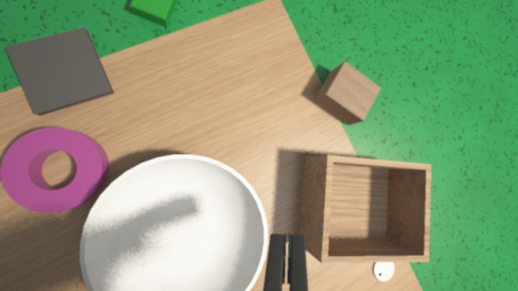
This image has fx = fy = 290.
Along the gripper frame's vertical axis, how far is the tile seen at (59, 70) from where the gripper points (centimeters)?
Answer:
9.7 cm up
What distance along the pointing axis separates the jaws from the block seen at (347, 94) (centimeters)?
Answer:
13.9 cm
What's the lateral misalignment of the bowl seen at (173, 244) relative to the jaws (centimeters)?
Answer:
10.3 cm left
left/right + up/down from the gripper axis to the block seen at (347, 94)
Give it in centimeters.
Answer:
5.7 cm right and 7.3 cm up
